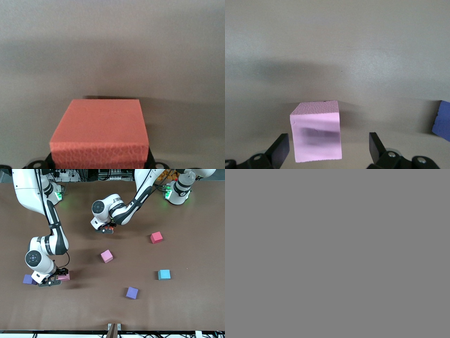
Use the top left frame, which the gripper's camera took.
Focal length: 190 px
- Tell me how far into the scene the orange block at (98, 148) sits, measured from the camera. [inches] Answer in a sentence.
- It's about 4.3 inches away.
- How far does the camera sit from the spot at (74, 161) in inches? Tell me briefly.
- 4.5 inches, roughly.
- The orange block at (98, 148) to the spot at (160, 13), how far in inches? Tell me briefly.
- Around 4.1 inches.
